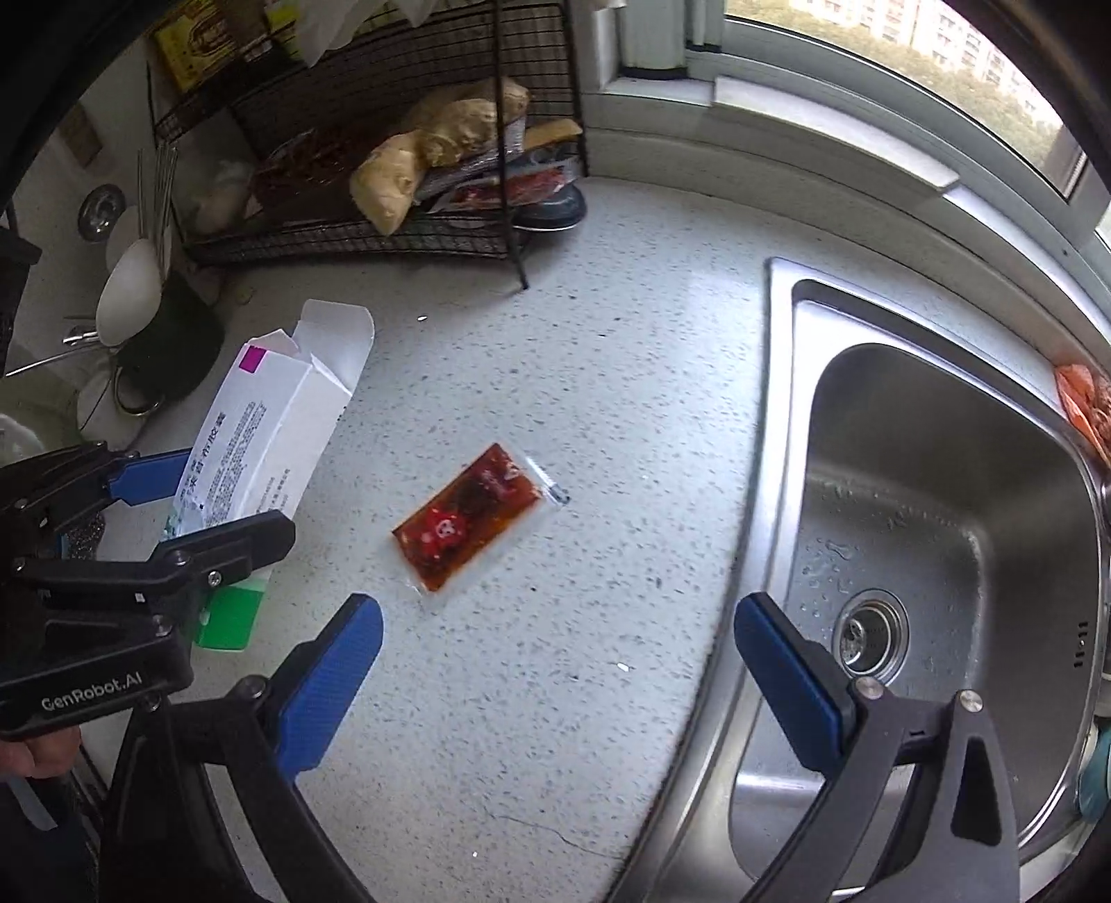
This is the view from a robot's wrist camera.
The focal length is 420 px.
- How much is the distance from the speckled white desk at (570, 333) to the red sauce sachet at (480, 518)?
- 110 millimeters.
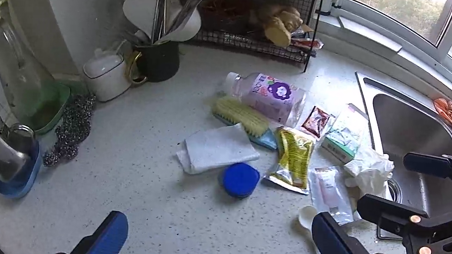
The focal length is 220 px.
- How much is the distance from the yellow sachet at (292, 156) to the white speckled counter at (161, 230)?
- 199 millimeters.
